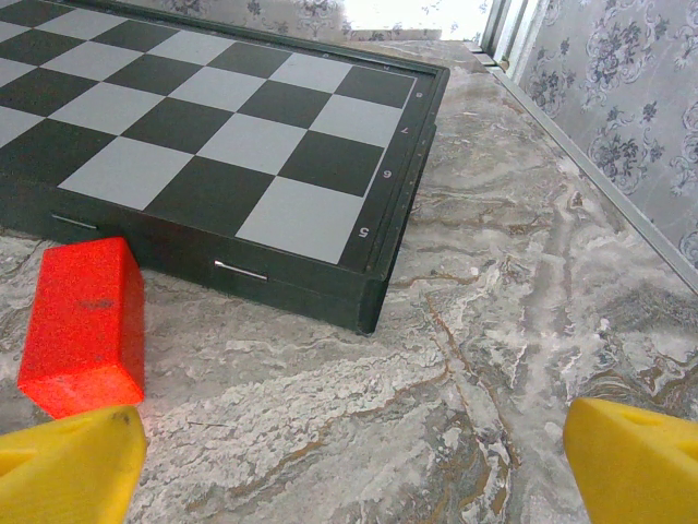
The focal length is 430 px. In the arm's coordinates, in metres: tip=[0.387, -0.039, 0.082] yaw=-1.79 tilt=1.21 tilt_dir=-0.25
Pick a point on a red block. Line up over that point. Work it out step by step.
Red block: at (83, 349)
Where the gripper would land: (342, 505)
Offset right in the picture ≈ -0.087 m
Offset up in the picture ≈ 0.036 m
Picture right, in the arm's axes = (cos(yaw), sin(yaw)) = (cos(-1.79), sin(-1.79)) = (-0.217, -0.976)
Picture up, in the arm's axes = (-sin(yaw), cos(yaw)) = (0.976, -0.217)
Move = offset right × picture right + offset up × picture up = -0.087 × (-0.217, -0.976) + 0.036 × (0.976, -0.217) = (0.054, 0.077) m
Goal = tip + move = (0.387, -0.039) + (0.054, 0.077) = (0.441, 0.038) m
Distance to move = √(0.054² + 0.077²) = 0.094 m
Lined up to begin with (within 0.02 m)? 0.094 ≥ 0.02, so no
